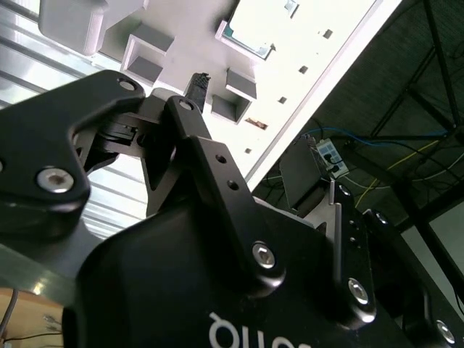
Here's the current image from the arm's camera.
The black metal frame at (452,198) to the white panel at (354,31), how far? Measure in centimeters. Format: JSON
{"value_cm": 110.9}

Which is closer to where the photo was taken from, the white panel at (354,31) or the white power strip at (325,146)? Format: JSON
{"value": "white panel"}

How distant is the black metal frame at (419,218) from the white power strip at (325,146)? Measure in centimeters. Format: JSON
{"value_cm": 48.6}

